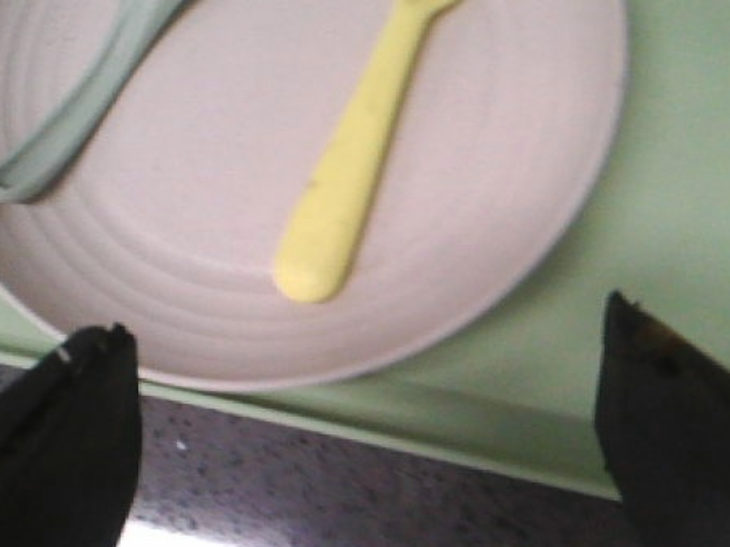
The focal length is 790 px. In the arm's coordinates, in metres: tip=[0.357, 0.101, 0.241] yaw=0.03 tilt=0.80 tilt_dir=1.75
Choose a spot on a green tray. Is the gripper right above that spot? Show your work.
Green tray: pixel (722, 219)
Going straight down, the gripper lands at: (434, 447)
Gap right in the picture: about 0.091 m
Gap up in the picture: about 0.062 m
Picture right, in the arm's axes = (cos(yaw), sin(yaw)) = (cos(0.03), sin(0.03)) = (1.000, 0.030)
Picture up, in the arm's axes = (-sin(yaw), cos(yaw)) = (-0.030, 1.000)
Move = gap right * picture right + gap up * picture up = 0.091 * (1.000, 0.030) + 0.062 * (-0.030, 1.000) = (0.089, 0.065) m
New position = tip + move = (0.357, 0.101) + (0.089, 0.065) = (0.446, 0.166) m
Distance to move = sqrt(0.089^2 + 0.065^2) = 0.110 m
Lined up (within 0.02 m)? 0.110 >= 0.02, so no
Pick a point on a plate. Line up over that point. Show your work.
Plate: pixel (153, 240)
Going straight down, the gripper lands at: (434, 447)
Gap right in the picture: about -0.088 m
Gap up in the picture: about 0.068 m
Picture right, in the arm's axes = (cos(yaw), sin(yaw)) = (cos(0.03), sin(0.03)) = (1.000, 0.030)
Picture up, in the arm's axes = (-sin(yaw), cos(yaw)) = (-0.030, 1.000)
Move = gap right * picture right + gap up * picture up = -0.088 * (1.000, 0.030) + 0.068 * (-0.030, 1.000) = (-0.090, 0.065) m
New position = tip + move = (0.357, 0.101) + (-0.090, 0.065) = (0.267, 0.166) m
Distance to move = sqrt((-0.090)^2 + 0.065^2) = 0.111 m
Lined up already (within 0.02 m)? 0.111 >= 0.02, so no
